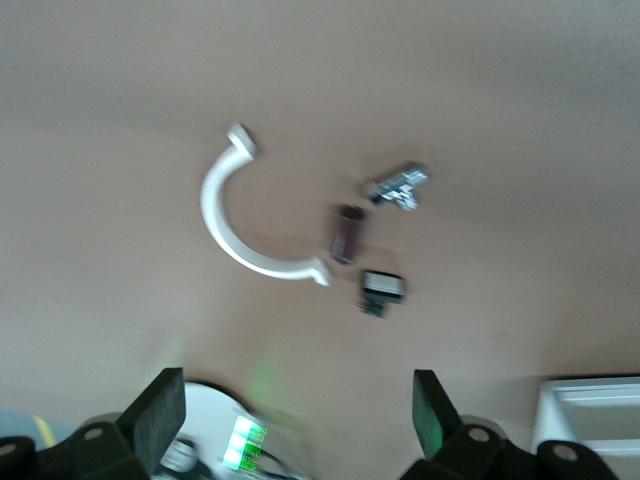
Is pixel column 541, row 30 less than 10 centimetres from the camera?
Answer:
No.
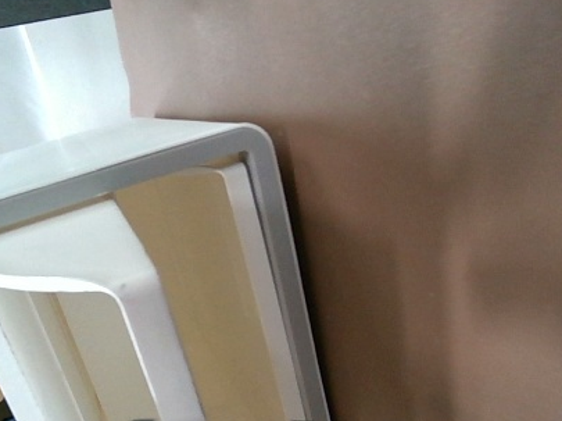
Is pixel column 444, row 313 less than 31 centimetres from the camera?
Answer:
Yes.
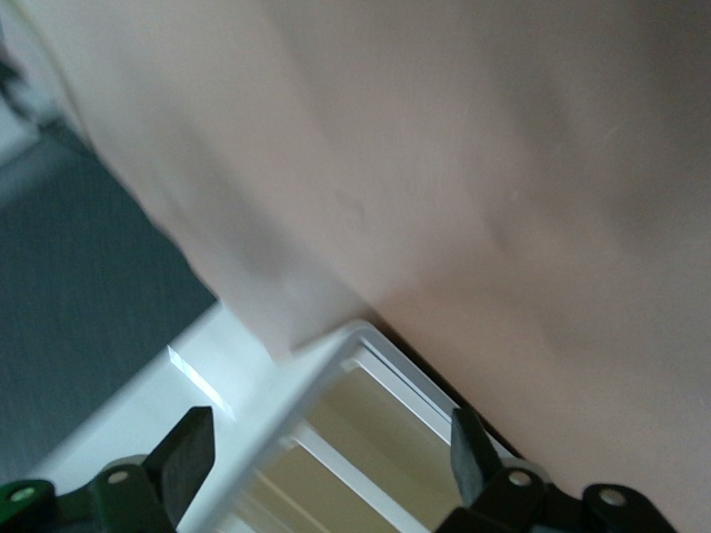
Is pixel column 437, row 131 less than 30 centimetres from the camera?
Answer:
Yes.
